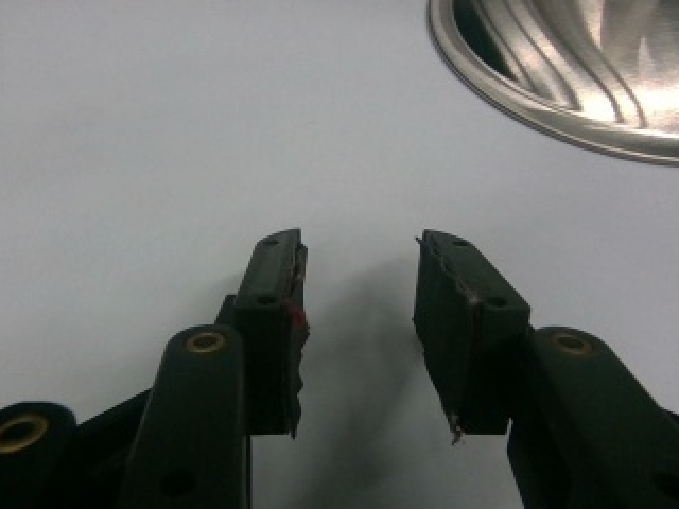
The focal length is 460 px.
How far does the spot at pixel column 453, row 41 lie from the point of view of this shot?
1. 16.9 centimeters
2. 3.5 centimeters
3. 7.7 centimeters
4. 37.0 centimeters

1

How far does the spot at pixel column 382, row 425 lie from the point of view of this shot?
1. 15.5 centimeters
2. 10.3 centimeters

2

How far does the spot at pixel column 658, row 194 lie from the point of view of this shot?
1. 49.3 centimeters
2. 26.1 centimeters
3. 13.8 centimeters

3

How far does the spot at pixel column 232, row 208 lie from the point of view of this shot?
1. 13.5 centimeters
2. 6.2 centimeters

1

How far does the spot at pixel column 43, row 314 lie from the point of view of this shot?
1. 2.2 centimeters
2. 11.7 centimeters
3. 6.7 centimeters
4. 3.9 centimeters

2

